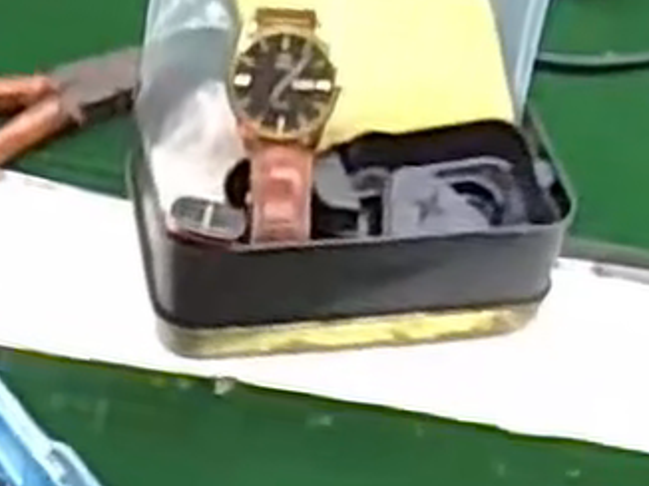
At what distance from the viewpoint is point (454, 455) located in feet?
1.57

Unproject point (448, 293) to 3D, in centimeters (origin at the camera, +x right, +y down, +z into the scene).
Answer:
(4.2, 1.7, 49.8)

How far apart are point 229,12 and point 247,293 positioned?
9.9 centimetres

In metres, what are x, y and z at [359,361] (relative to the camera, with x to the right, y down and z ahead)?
(0.012, 0.040, 0.498)

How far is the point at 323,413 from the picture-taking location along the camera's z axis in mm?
486

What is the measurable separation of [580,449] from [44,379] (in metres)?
0.18

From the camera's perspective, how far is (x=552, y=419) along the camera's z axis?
1.644 ft

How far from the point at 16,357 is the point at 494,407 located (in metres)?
0.16

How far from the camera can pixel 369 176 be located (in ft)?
1.69

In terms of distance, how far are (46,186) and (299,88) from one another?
116 mm

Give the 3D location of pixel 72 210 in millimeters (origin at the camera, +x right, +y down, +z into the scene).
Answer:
(-93, -12, 541)

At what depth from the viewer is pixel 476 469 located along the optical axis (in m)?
0.48

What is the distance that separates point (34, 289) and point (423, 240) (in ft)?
0.44

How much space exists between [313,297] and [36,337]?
93 millimetres

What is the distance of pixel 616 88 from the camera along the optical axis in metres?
0.63

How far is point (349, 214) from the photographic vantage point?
490 mm

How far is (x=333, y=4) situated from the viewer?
20.08 inches

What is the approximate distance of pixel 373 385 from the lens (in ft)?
1.62
